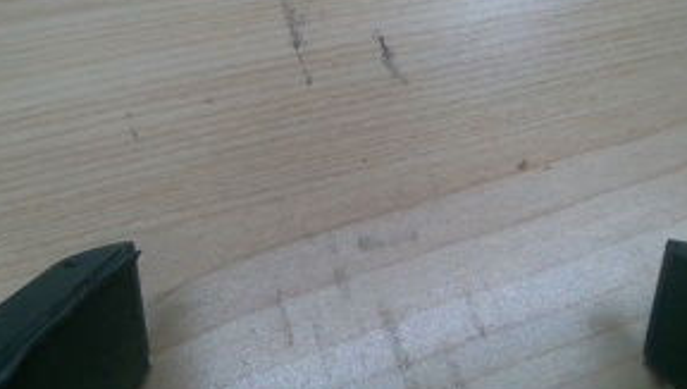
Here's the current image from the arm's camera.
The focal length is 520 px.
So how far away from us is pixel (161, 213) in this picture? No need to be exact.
11cm
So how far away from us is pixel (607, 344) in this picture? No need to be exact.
10cm
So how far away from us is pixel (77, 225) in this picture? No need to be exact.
11cm
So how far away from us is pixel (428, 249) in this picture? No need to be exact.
11cm
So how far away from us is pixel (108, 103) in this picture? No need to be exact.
13cm
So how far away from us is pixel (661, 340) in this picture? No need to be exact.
9cm
